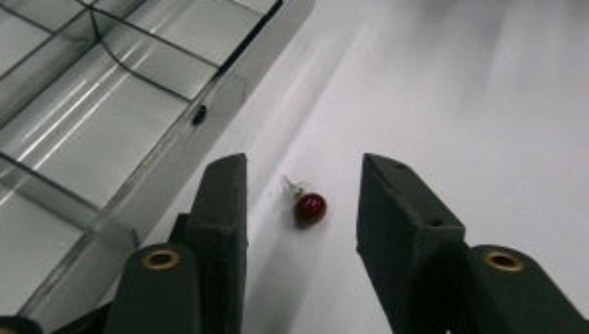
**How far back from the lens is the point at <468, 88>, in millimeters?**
The depth is 194 millimeters.

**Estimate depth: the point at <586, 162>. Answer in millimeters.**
Somewhere near 184 millimeters.

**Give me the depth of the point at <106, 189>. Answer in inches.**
5.5 inches or so.

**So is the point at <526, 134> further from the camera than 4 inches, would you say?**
yes

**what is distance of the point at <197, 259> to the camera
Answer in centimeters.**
Around 7.1 centimeters.

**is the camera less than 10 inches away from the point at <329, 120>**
yes

